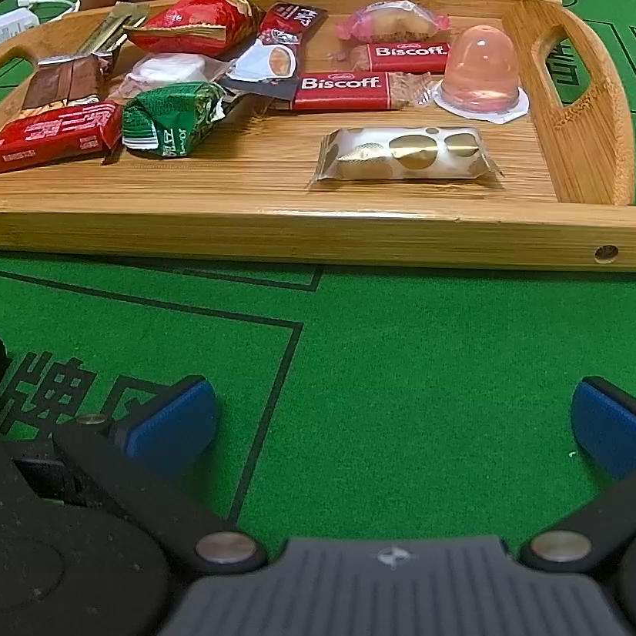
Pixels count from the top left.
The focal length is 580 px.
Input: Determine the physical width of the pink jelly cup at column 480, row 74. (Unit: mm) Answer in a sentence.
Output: To fit around the pink jelly cup at column 480, row 74, the fingers should spread 35 millimetres.
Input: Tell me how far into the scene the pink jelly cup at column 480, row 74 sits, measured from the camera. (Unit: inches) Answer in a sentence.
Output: Looking through the camera, the pink jelly cup at column 480, row 74 is about 10.1 inches away.
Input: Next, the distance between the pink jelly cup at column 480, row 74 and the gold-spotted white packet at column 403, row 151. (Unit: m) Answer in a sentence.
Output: The straight-line distance between the pink jelly cup at column 480, row 74 and the gold-spotted white packet at column 403, row 151 is 0.073 metres.
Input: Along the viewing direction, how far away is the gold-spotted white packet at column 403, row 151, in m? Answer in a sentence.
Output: Along the camera's viewing axis, the gold-spotted white packet at column 403, row 151 is 0.212 metres out.
